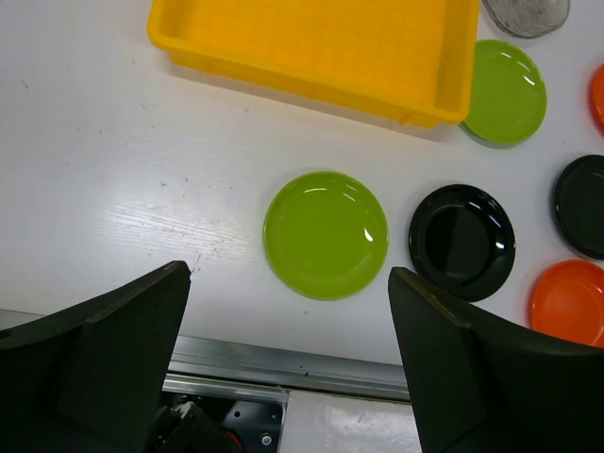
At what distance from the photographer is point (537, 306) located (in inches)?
19.15

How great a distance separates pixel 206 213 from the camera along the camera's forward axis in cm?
42.5

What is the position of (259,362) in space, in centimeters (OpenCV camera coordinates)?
(-4.9, 15.0, 41.9)

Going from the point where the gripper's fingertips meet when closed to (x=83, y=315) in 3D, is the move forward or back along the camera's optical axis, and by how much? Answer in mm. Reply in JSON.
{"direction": "back", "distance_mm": 60}

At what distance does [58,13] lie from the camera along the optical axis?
1.369ft

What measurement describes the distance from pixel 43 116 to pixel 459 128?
1.662 feet

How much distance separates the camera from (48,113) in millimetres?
404

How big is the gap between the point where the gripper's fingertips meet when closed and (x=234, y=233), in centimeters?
28.8

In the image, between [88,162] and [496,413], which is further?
[88,162]

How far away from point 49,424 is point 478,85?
57.6 centimetres

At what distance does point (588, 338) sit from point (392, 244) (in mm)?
308

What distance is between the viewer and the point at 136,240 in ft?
1.34

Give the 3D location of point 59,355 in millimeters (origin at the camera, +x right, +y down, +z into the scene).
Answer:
(-48, 25, 72)

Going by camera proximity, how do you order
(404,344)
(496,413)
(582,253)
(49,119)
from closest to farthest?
(496,413), (404,344), (49,119), (582,253)

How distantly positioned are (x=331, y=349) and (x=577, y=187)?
0.42m

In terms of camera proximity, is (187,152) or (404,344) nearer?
(404,344)

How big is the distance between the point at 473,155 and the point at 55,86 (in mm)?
519

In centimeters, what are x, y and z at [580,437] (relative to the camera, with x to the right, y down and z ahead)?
(3.9, 2.9, 5.2)

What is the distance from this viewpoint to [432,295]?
106mm

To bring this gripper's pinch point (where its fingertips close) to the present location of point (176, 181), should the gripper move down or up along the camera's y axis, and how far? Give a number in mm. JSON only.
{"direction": "up", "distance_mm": 72}

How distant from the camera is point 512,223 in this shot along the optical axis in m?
0.50

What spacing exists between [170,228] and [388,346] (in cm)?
29.2

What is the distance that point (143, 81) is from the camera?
427 millimetres

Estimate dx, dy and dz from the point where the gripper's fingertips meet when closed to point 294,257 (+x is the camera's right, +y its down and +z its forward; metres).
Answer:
(-0.002, 0.015, 0.286)

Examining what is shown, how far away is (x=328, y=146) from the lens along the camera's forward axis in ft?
1.51

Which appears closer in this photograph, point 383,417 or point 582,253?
point 383,417

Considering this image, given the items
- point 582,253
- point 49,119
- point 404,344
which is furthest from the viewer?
point 582,253
